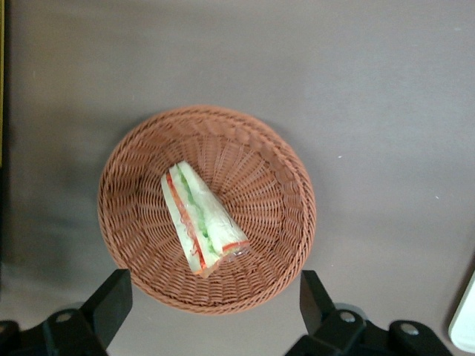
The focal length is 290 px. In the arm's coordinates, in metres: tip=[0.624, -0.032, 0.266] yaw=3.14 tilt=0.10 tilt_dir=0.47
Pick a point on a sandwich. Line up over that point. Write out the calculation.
Sandwich: at (202, 222)
Spot straight below the gripper: (244, 182)
Gap right in the picture: about -0.044 m
Gap up in the picture: about -0.031 m
Picture right, in the arm's axes = (cos(yaw), sin(yaw)) = (cos(3.14), sin(3.14)) = (-1.000, 0.002)
Picture up, in the arm's axes = (-sin(yaw), cos(yaw)) = (-0.002, -1.000)
Move = gap right * picture right + gap up * picture up = -0.044 * (-1.000, 0.002) + (-0.031) * (-0.002, -1.000) = (0.044, 0.031) m
New position = tip + move = (0.624, -0.032) + (0.044, 0.031) = (0.668, -0.001) m
Length of the move = sqrt(0.044^2 + 0.031^2) = 0.054 m
Lined up before the move (within 0.02 m)? 0.054 >= 0.02, so no
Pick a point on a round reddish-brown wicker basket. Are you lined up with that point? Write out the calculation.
Round reddish-brown wicker basket: at (282, 186)
Spot straight below the gripper: (244, 182)
Gap right in the picture: about 0.052 m
Gap up in the picture: about -0.006 m
Picture right, in the arm's axes = (cos(yaw), sin(yaw)) = (cos(3.14), sin(3.14)) = (-1.000, 0.002)
Picture up, in the arm's axes = (-sin(yaw), cos(yaw)) = (-0.002, -1.000)
Move = gap right * picture right + gap up * picture up = 0.052 * (-1.000, 0.002) + (-0.006) * (-0.002, -1.000) = (-0.052, 0.006) m
New position = tip + move = (0.624, -0.032) + (-0.052, 0.006) = (0.572, -0.026) m
Length of the move = sqrt((-0.052)^2 + 0.006^2) = 0.052 m
Lined up (within 0.02 m)? 0.052 >= 0.02, so no
